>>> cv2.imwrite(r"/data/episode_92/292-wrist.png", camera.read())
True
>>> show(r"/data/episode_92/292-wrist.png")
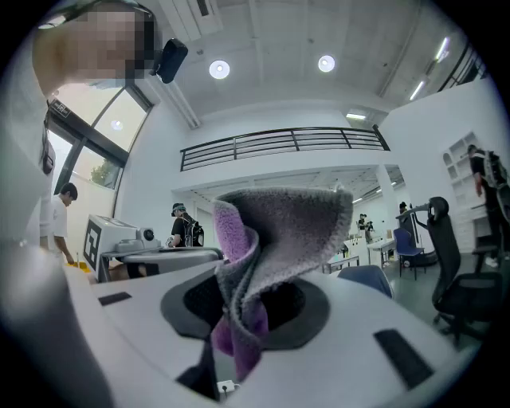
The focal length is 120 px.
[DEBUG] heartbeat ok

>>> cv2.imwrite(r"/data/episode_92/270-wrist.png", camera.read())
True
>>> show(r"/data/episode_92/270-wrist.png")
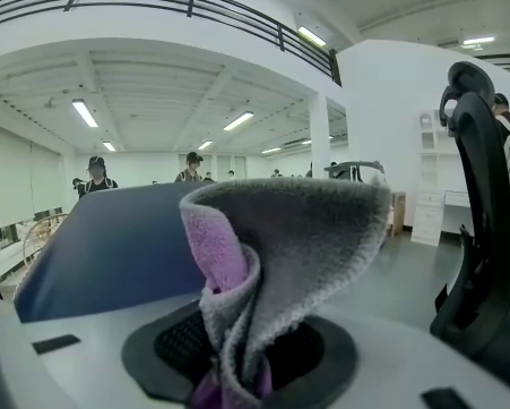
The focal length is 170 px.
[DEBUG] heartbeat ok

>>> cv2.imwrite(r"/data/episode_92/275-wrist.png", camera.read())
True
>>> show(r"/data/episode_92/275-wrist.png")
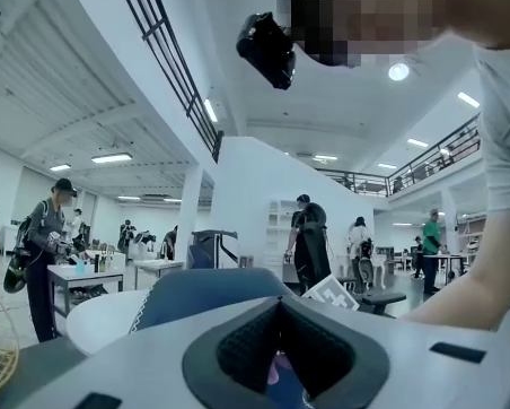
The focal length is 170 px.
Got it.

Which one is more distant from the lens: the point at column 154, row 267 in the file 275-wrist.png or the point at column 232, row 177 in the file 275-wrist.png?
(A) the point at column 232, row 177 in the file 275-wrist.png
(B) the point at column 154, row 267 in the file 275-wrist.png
A
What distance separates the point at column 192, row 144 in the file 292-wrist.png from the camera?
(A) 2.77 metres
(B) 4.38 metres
A
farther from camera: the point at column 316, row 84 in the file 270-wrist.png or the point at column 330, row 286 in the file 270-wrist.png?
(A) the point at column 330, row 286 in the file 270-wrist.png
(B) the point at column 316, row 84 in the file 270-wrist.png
B
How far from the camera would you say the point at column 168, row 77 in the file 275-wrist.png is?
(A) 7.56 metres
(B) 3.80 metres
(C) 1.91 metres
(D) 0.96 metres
C
